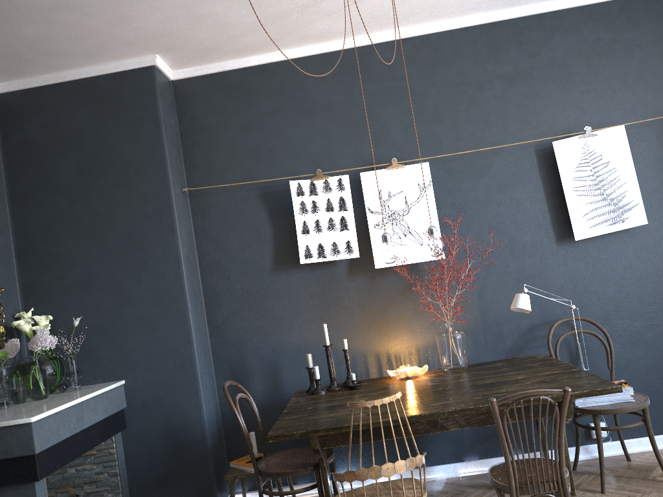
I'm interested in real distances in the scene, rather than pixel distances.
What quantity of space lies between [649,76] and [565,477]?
9.11 ft

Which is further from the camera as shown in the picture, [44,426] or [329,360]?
[329,360]

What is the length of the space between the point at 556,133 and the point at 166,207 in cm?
261

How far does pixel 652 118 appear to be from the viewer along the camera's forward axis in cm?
368

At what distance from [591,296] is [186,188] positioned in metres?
2.77

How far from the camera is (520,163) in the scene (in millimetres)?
3830

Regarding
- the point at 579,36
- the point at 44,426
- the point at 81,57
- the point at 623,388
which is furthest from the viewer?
the point at 579,36

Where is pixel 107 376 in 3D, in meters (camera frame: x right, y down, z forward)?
(-1.43, 0.76, 3.66)

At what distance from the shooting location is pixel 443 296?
151 inches

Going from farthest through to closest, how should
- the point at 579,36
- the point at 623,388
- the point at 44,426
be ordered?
the point at 579,36, the point at 623,388, the point at 44,426

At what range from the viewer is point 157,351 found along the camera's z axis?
3644mm

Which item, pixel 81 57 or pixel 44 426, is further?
pixel 81 57

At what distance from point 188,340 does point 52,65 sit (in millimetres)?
1932

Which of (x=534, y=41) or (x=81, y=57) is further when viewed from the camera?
(x=534, y=41)

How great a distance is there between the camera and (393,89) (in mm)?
3908

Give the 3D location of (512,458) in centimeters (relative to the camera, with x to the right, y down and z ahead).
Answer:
(75, 84, 239)

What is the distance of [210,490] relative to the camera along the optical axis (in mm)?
3585

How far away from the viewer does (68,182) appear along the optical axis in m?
3.72

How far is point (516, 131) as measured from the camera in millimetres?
3838

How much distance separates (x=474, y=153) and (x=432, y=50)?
30.0 inches

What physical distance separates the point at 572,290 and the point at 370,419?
200 cm

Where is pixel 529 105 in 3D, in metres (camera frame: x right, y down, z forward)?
(1.33, -1.02, 3.84)

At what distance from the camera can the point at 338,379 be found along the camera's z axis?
385 centimetres
